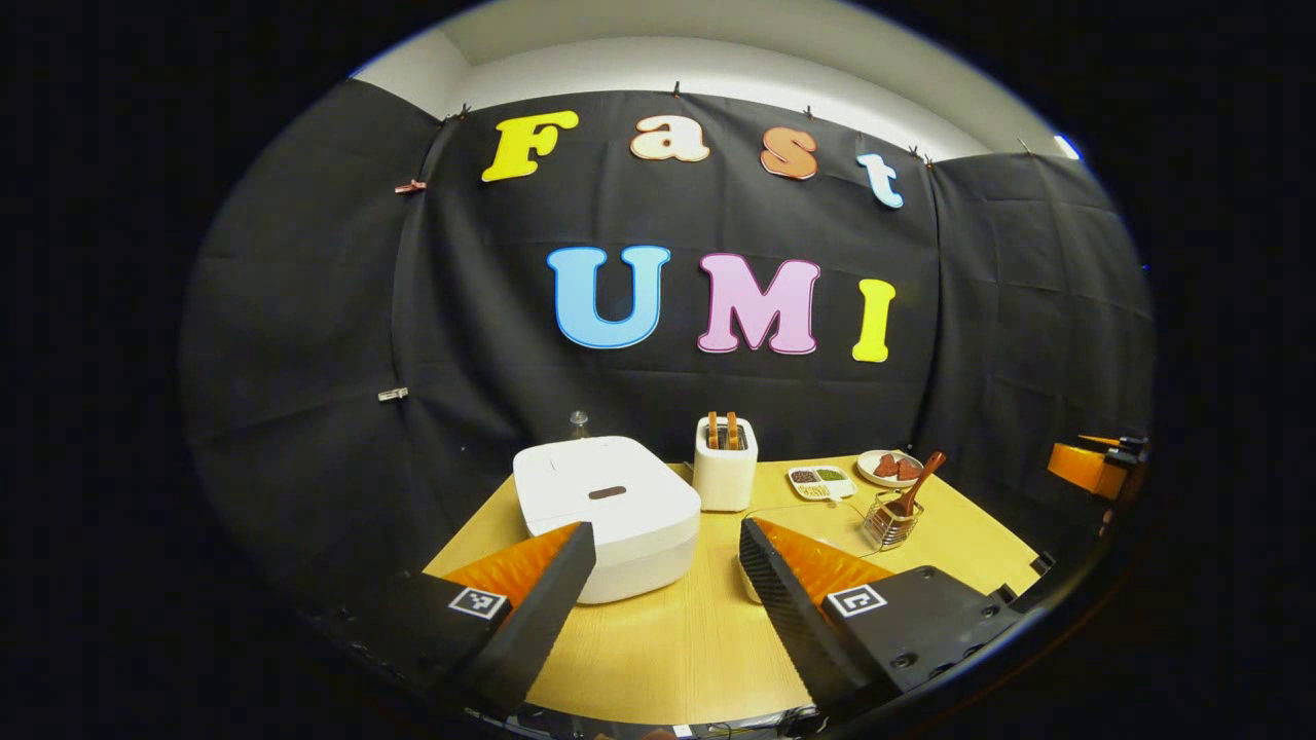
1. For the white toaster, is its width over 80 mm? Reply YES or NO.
YES
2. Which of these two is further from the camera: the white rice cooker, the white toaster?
the white toaster
